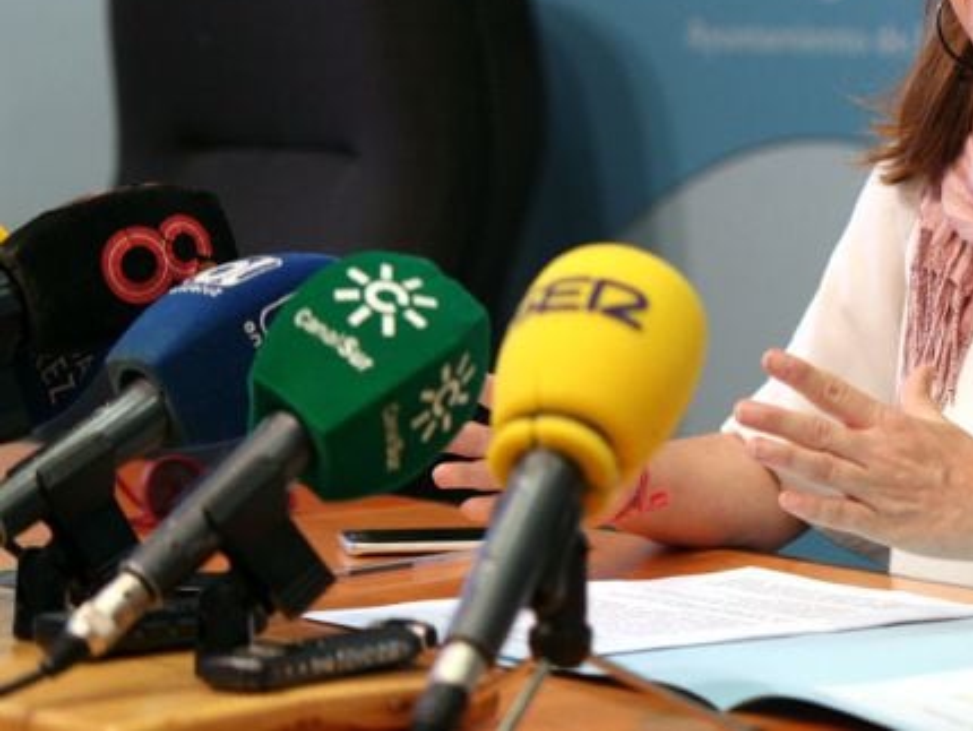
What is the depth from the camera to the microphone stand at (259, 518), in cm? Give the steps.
Edges: (264, 419), (296, 616)
Physical size across the line of sight: about 7.6 cm
Size in pixels = sqrt((296 - 264)^2 + (616 - 419)^2) = 200 px
Focal length: about 4820 px
Distance = focal length * physical size / size in pixels = 4820 * 7.6 / 200 = 183.2 cm
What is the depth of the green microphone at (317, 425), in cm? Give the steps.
Edges: (380, 250), (50, 676)
Physical size across the line of sight: about 20.3 cm
Size in pixels = sqrt((380 - 50)^2 + (676 - 250)^2) = 539 px
Distance = focal length * physical size / size in pixels = 4820 * 20.3 / 539 = 181.5 cm
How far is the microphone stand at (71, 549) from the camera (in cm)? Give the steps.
Edges: (112, 459), (18, 638)
Physical size across the line of sight: about 8.1 cm
Size in pixels = sqrt((112 - 18)^2 + (638 - 459)^2) = 202 px
Distance = focal length * physical size / size in pixels = 4820 * 8.1 / 202 = 193.3 cm
